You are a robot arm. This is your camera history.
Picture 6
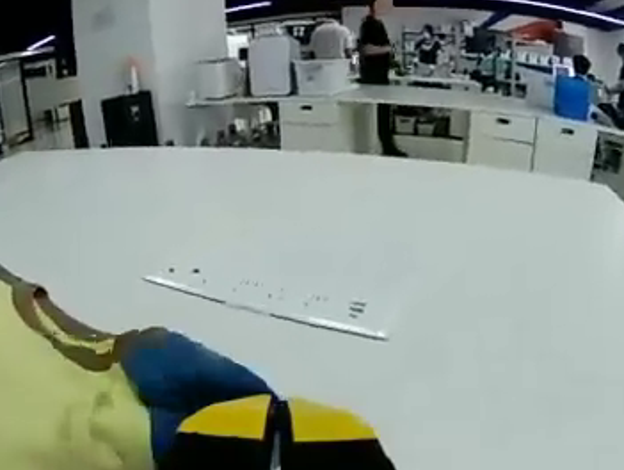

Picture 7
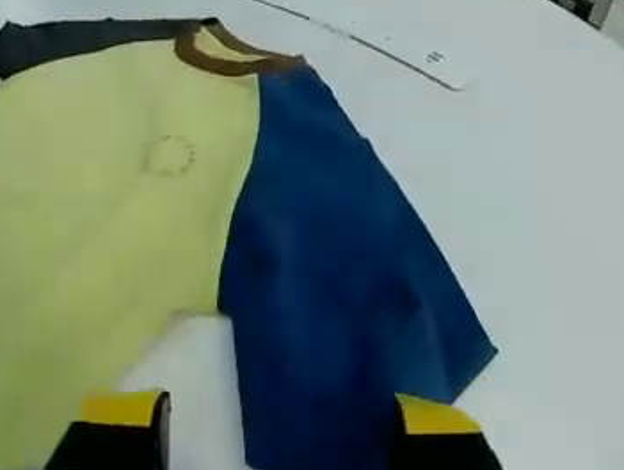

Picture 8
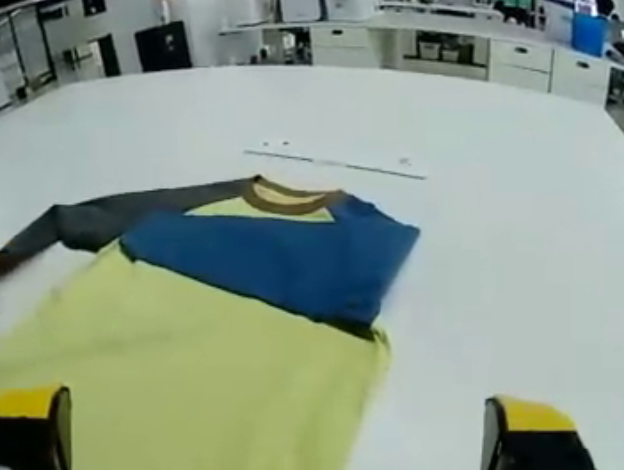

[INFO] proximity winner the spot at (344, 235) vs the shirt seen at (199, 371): the shirt seen at (199, 371)
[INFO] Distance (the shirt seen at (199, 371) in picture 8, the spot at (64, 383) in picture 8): 12.8 centimeters
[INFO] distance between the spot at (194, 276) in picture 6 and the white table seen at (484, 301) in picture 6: 33.1 centimeters
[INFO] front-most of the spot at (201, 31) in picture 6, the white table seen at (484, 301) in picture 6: the white table seen at (484, 301) in picture 6
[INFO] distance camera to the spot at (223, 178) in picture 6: 77.8 centimeters
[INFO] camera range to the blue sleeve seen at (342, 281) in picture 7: 17.8 centimeters
